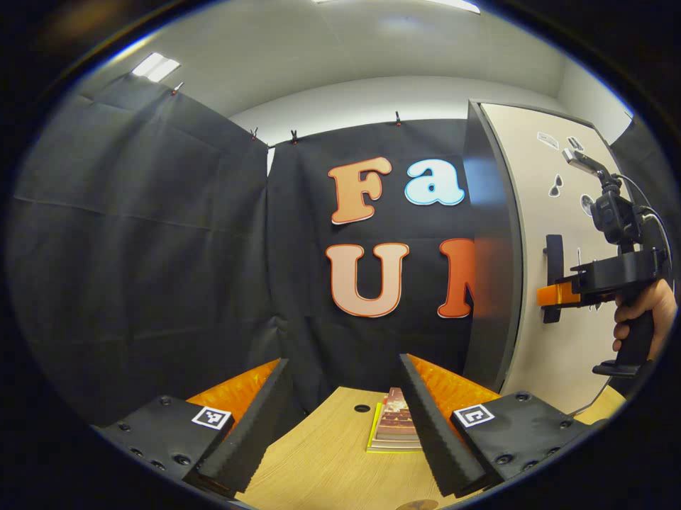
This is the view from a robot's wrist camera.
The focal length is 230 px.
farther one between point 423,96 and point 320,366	point 423,96
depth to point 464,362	62.6 centimeters
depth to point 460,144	75.0 centimeters
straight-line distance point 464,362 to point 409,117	119.7 centimeters
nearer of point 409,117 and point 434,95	point 409,117
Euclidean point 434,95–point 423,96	8.8 centimeters
